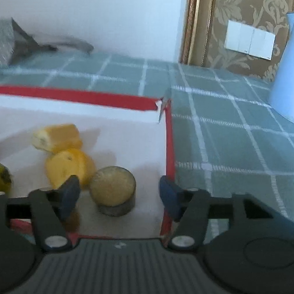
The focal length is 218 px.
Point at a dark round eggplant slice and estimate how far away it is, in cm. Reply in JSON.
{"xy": [113, 191], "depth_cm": 15.9}
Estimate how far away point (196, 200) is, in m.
0.08
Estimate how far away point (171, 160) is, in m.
0.19
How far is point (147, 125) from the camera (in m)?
0.28
